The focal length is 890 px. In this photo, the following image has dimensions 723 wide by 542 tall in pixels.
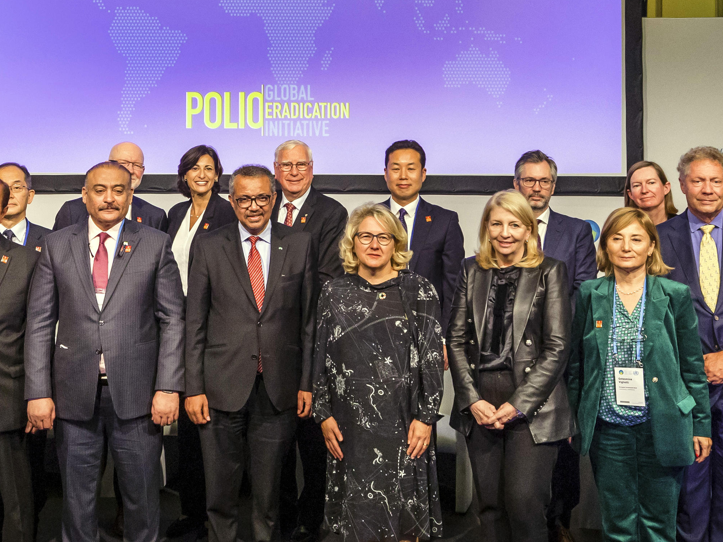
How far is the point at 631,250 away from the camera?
300 cm

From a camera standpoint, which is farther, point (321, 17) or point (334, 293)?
point (321, 17)

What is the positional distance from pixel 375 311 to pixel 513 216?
55 centimetres

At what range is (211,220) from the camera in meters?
4.03

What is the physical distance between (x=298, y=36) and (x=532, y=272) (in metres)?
2.63

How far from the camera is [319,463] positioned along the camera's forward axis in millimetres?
3971

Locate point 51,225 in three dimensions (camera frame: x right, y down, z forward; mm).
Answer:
(-1869, -271, 5257)

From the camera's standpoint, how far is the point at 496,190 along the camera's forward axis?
17.4ft

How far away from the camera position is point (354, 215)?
297cm

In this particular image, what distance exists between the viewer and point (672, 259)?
11.3ft

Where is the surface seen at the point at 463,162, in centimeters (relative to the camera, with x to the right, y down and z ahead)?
(59, -63, 520)

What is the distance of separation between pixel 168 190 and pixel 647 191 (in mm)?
2669

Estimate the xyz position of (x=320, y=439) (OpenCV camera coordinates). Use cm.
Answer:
(-18, 71, 387)

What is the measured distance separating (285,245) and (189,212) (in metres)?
1.05

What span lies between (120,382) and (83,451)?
1.02ft

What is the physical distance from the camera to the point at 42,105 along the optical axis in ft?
16.5

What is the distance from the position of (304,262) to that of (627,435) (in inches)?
48.6

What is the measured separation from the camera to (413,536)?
305 cm

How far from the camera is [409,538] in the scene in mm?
3067

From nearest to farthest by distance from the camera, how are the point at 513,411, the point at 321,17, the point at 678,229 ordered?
the point at 513,411 < the point at 678,229 < the point at 321,17

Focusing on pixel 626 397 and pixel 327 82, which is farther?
pixel 327 82

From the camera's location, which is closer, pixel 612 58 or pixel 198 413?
pixel 198 413

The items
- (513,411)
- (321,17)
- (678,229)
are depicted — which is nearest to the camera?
(513,411)
